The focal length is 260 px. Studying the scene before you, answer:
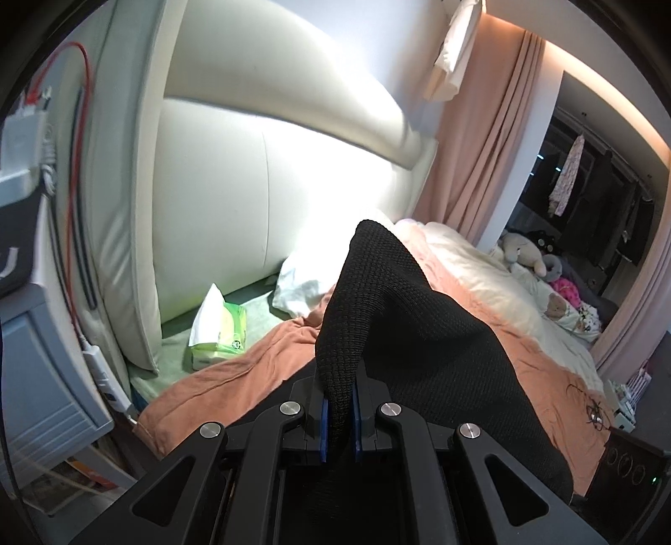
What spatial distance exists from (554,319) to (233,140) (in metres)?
1.982

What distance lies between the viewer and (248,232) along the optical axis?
437 millimetres

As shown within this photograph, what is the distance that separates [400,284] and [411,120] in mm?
1209

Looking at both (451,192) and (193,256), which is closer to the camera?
(193,256)

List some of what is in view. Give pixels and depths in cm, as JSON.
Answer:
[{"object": "tissue pack", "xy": [216, 329], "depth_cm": 36.2}, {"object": "cream headboard", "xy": [235, 176], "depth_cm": 36.0}, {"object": "pants", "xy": [402, 335], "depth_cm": 14.2}]

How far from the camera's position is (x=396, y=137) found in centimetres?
86.3

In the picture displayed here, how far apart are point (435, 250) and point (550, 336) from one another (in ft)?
2.896

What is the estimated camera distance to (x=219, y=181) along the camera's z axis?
337 millimetres

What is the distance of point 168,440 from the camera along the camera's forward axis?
249 mm

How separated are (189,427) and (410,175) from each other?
143.5cm

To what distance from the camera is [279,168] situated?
0.441 metres

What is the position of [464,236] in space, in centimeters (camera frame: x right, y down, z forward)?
(76.4, -32.7, 139.9)

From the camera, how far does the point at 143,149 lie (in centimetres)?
18.7

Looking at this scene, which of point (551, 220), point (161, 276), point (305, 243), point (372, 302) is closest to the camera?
point (372, 302)

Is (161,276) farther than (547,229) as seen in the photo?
No

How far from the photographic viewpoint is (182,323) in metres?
0.417

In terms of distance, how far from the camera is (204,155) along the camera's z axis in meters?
0.292

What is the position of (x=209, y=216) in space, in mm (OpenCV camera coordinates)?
(-196, -113, 349)
